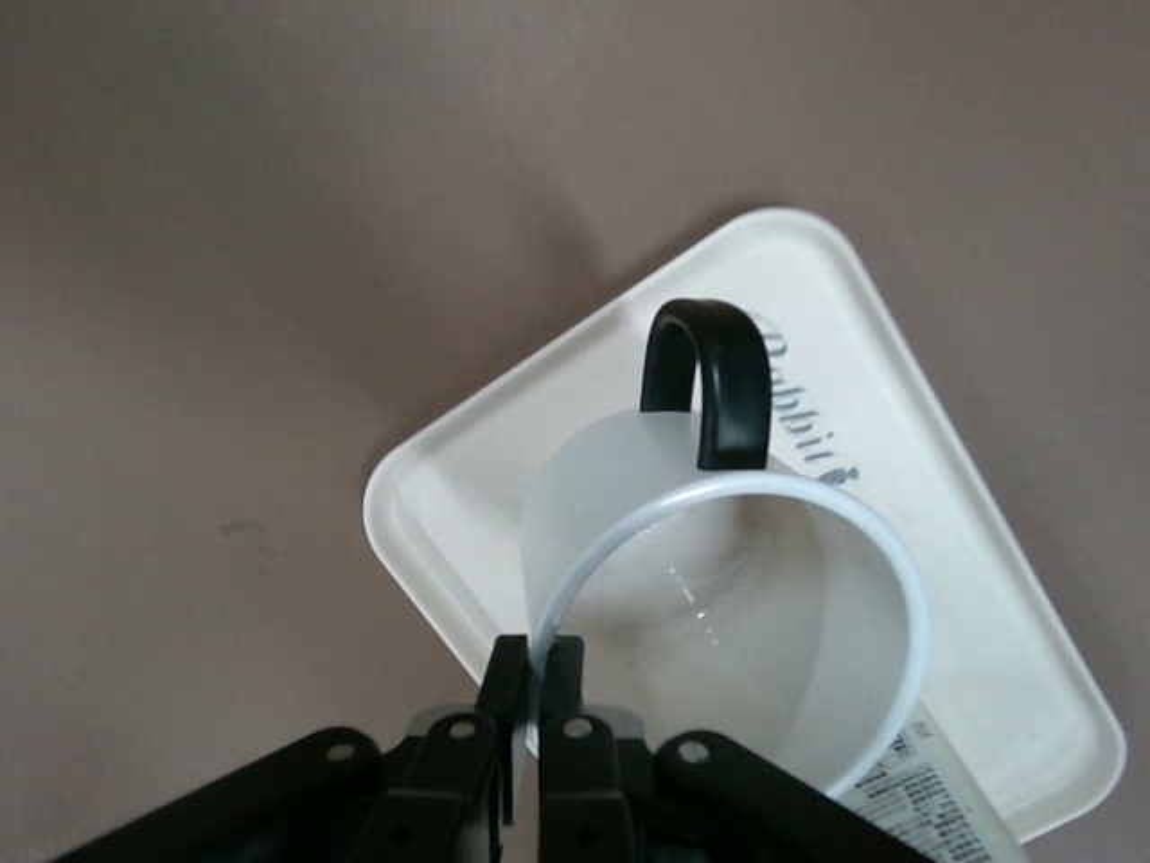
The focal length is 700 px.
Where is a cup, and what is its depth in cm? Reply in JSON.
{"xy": [744, 603], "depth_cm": 20.9}
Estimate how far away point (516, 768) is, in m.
0.139
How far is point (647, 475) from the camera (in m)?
0.148
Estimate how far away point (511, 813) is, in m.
0.131
